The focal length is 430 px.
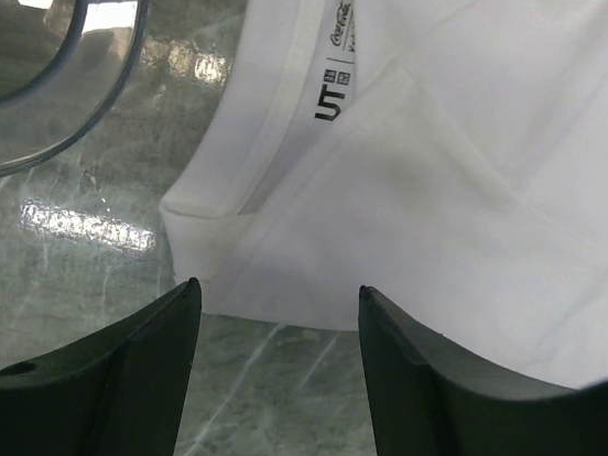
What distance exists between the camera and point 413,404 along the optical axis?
8.0cm

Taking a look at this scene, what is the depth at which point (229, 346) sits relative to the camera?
205mm

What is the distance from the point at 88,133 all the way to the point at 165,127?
0.030 meters

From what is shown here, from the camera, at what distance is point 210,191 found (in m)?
0.186

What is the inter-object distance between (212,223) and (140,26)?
82mm

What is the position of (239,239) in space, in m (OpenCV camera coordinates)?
(-0.029, 0.005, 0.193)

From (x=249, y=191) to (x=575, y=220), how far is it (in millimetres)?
164

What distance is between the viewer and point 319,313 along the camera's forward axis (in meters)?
0.210

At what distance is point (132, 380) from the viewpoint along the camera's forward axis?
3.46 inches

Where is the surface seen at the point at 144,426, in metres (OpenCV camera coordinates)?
(-0.036, 0.045, 0.095)

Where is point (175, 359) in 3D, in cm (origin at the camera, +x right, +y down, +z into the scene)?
(-3.6, 3.7, 11.8)

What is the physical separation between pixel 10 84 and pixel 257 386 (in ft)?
0.552

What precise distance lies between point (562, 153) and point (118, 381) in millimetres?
217

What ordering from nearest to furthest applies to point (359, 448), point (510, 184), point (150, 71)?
point (150, 71) → point (510, 184) → point (359, 448)

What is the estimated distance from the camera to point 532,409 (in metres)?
0.043

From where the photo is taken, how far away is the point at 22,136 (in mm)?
166

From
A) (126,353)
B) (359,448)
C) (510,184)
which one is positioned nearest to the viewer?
(126,353)

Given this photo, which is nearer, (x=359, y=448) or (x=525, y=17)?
(x=525, y=17)

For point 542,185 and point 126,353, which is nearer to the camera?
point 126,353

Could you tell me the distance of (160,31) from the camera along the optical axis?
0.167 metres

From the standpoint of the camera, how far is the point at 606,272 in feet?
0.743

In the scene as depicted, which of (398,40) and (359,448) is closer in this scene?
(398,40)

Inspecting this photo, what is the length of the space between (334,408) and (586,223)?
16.1 cm
